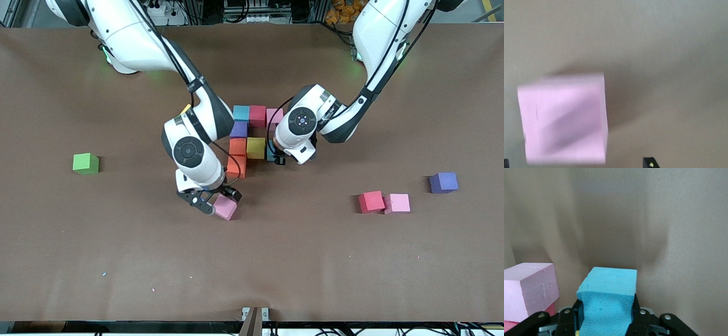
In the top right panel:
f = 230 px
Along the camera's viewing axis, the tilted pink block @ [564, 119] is 16.8 cm out.
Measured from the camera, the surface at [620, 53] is 21.7 cm away.
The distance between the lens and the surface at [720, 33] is 21.5 cm.
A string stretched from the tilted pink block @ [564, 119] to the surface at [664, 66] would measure 10.8 cm.
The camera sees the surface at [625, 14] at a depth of 21.1 cm.
